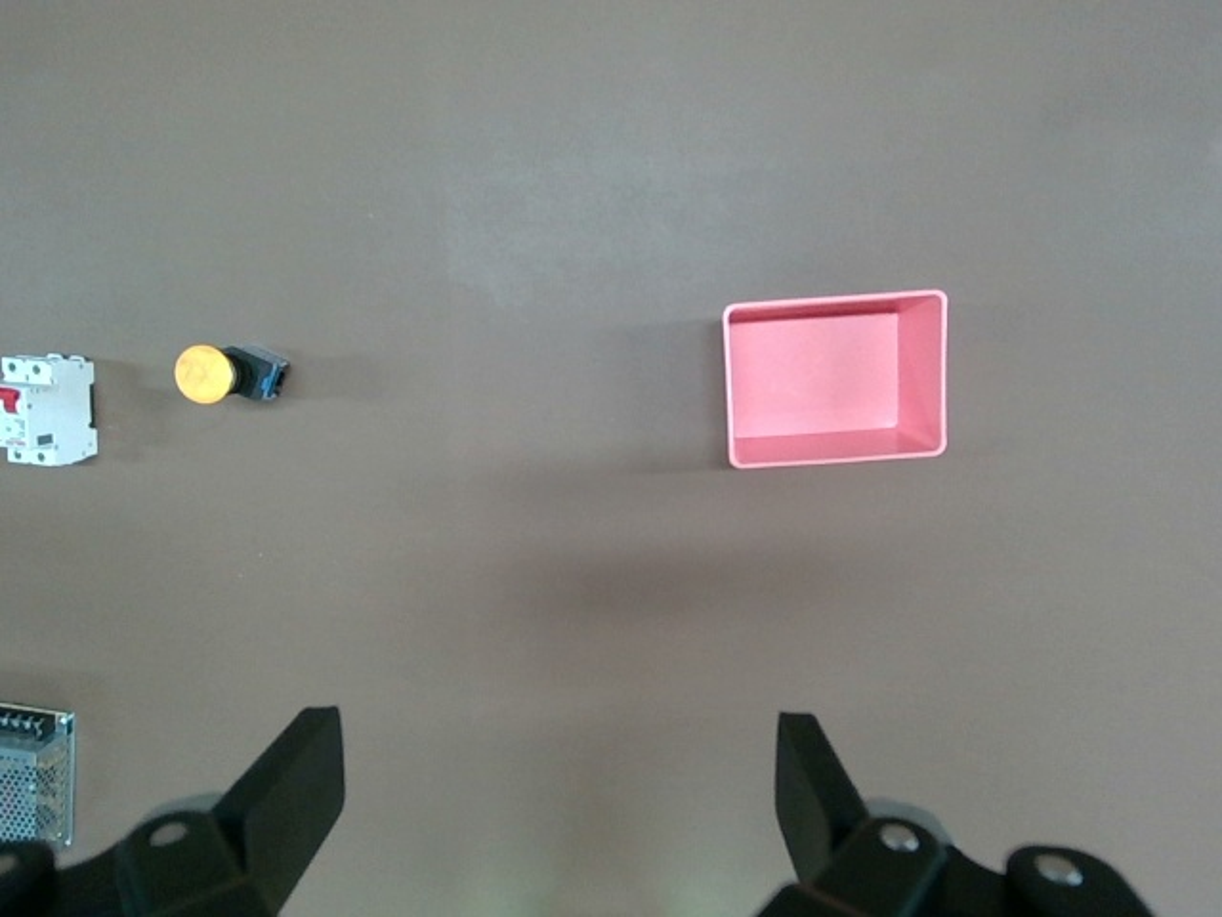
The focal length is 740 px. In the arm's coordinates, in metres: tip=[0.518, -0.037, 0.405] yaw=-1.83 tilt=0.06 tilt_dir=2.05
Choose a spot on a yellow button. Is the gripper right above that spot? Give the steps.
Yellow button: pixel (205, 377)
Spot straight below the gripper: (620, 455)
Error right in the picture ≈ -0.273 m
Error up in the picture ≈ 0.066 m
Picture right, in the arm's axes = (cos(yaw), sin(yaw)) = (cos(-1.83), sin(-1.83)) = (-0.256, -0.967)
Picture up, in the arm's axes = (-sin(yaw), cos(yaw)) = (0.967, -0.256)
Move = error right · picture right + error up · picture up = -0.273 · (-0.256, -0.967) + 0.066 · (0.967, -0.256) = (0.134, 0.247) m
Target = tip + move = (0.518, -0.037) + (0.134, 0.247) = (0.652, 0.210) m
Length of the move = √(0.134² + 0.247²) = 0.281 m
Lined up (within 0.02 m)? 0.281 ≥ 0.02, so no
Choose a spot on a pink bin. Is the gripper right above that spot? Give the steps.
Pink bin: pixel (833, 377)
Spot straight below the gripper: (620, 455)
Error right in the picture ≈ 0.159 m
Error up in the picture ≈ 0.059 m
Picture right, in the arm's axes = (cos(yaw), sin(yaw)) = (cos(-1.83), sin(-1.83)) = (-0.256, -0.967)
Picture up, in the arm's axes = (-sin(yaw), cos(yaw)) = (0.967, -0.256)
Move = error right · picture right + error up · picture up = 0.159 · (-0.256, -0.967) + 0.059 · (0.967, -0.256) = (0.016, -0.169) m
Target = tip + move = (0.518, -0.037) + (0.016, -0.169) = (0.534, -0.206) m
Length of the move = √(0.016² + (-0.169)²) = 0.170 m
Lined up (within 0.02 m)? 0.170 ≥ 0.02, so no
